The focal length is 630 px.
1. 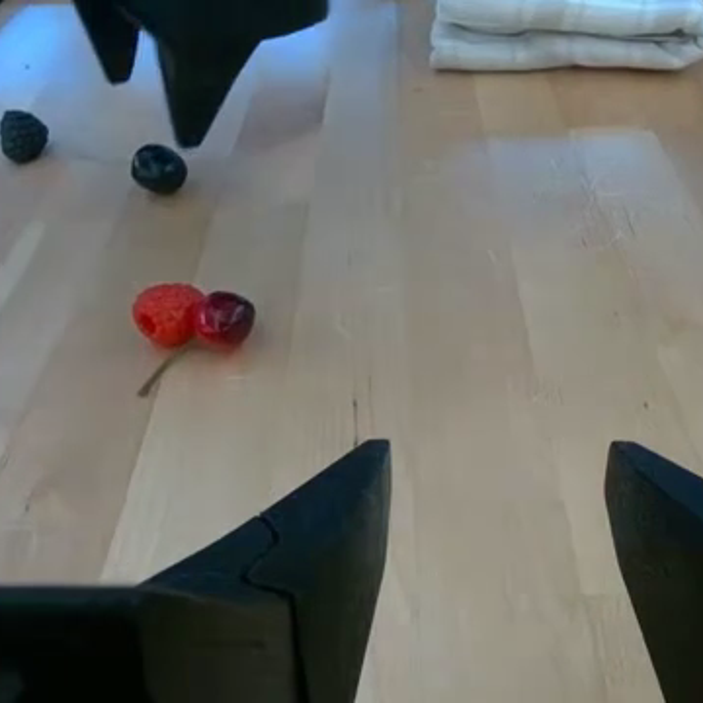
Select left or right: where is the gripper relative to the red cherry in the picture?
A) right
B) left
A) right
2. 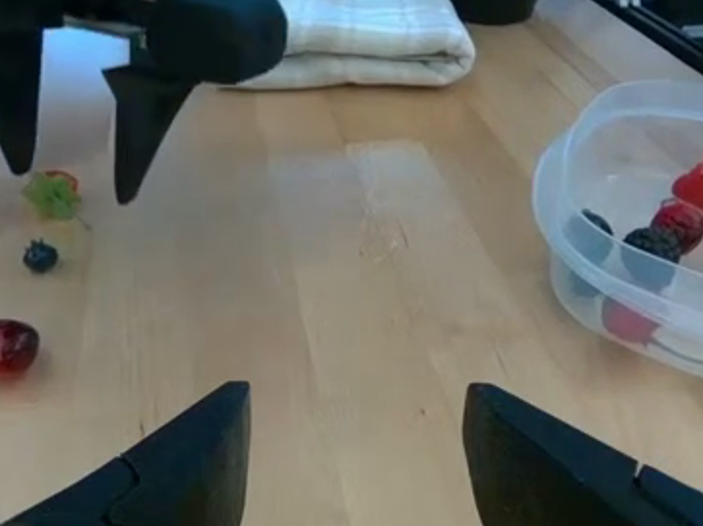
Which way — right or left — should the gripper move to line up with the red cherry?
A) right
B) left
B) left
